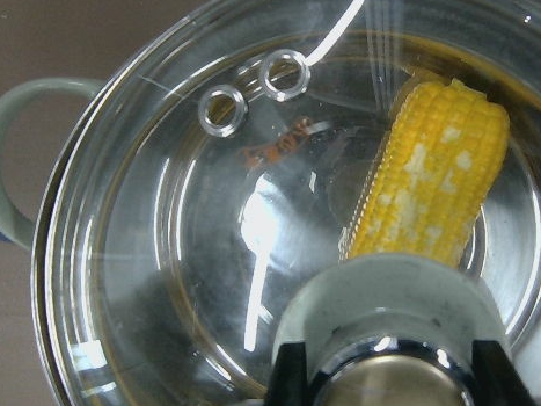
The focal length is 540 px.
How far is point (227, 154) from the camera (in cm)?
26.5
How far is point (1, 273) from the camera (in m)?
0.340
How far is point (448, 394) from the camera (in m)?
0.132
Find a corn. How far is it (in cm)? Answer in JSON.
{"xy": [447, 140], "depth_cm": 22.0}
